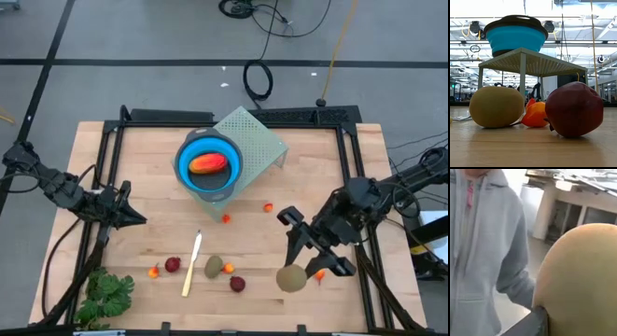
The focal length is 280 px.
Measured from the camera, the fruit near (595,311) is 0.09 m away.
Measured from the camera, point (602,182) is 5.38 m away.
Measured from the camera, point (613,240) is 0.10 m away.
Measured from the camera, point (529,331) is 0.08 m away.
Measured from the camera, point (546,222) is 5.35 m away.
